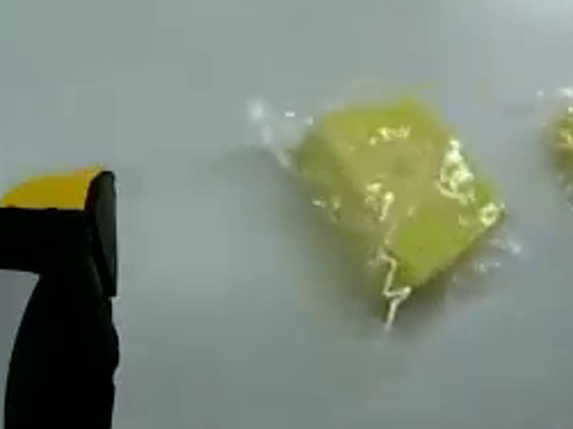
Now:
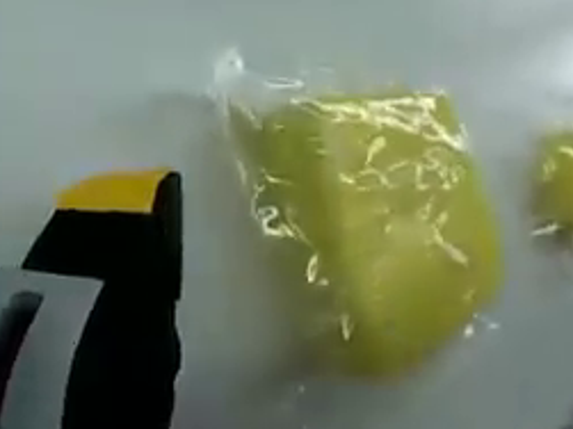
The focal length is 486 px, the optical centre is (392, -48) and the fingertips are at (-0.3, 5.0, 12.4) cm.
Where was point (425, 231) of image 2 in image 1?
[433, 186]
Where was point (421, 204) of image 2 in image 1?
[422, 170]
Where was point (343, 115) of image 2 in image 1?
[345, 120]
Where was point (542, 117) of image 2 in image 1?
[557, 102]
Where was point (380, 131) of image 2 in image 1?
[378, 124]
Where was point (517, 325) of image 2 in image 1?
[553, 252]
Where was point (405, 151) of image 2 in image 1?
[404, 134]
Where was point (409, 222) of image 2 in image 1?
[416, 183]
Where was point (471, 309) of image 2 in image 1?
[487, 237]
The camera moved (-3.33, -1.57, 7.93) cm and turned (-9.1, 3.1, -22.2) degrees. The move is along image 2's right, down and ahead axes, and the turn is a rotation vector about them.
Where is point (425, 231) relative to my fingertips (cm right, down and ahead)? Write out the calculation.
Match in image 1: (433, 186)
Lens distortion: noticeable, but triangulation still works here
Corrected for the turn = (433, 186) rotated by (9.1, -3.1, 22.2) degrees = (334, 92)
Shift in y = 92 - 231 = -139 px
Pixels from centre = 92 - (-48) = 140 px
Depth = (focal length × move down - pixels from centre × move ahead) / shift = (486 × (-1.57) - 140 × 7.93) / (-139) = (-763.02 - 1110.2) / (-139) = -1873.22 / (-139) = 13.5 cm
Right of the camera ≈ 1.1 cm
Down from the camera ≈ 8.8 cm
From the fingertips = (right, down, depth) - fingertips = (1.1, 8.8, 13.5) - (-0.3, 5.0, 12.4) = (1.4, 3.8, 1.1) cm
Between the fingers? no
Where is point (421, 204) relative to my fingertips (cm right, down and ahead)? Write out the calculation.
Match in image 1: (422, 170)
Lens distortion: noticeable, but triangulation still works here
Corrected for the turn = (422, 170) rotated by (9.1, -3.1, 22.2) degrees = (330, 76)
Shift in y = 76 - 204 = -128 px
Pixels from centre = 76 - (-48) = 124 px
Depth = (focal length × move down - pixels from centre × move ahead) / shift = (486 × (-1.57) - 124 × 7.93) / (-128) = (-763.02 - 983.32) / (-128) = -1746.34 / (-128) = 13.6 cm
Right of the camera ≈ 0.9 cm
Down from the camera ≈ 7.8 cm
From the fingertips = (right, down, depth) - fingertips = (0.9, 7.8, 13.6) - (-0.3, 5.0, 12.4) = (1.2, 2.8, 1.2) cm
Between the fingers? no
